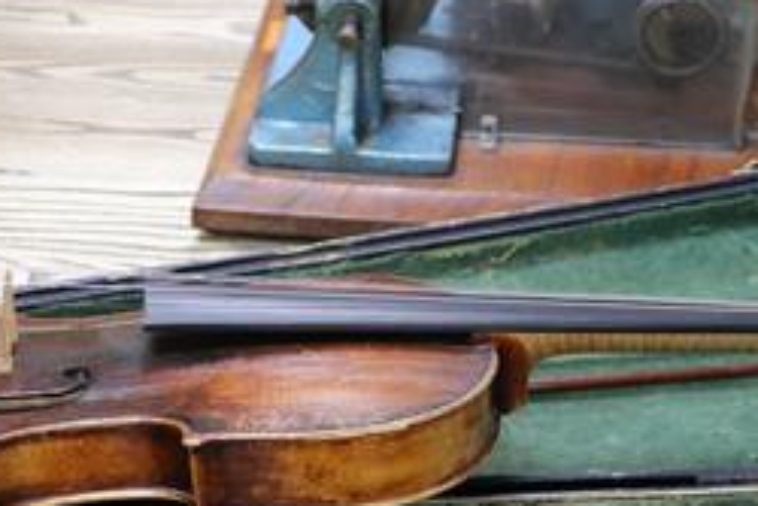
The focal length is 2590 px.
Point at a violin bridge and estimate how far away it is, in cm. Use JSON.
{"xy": [7, 328], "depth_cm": 102.9}
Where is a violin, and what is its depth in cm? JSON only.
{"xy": [153, 410], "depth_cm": 98.7}
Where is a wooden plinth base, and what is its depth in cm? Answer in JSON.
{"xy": [492, 168], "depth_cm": 132.1}
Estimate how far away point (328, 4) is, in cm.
126.9
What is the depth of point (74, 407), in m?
1.00
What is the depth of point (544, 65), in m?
1.34
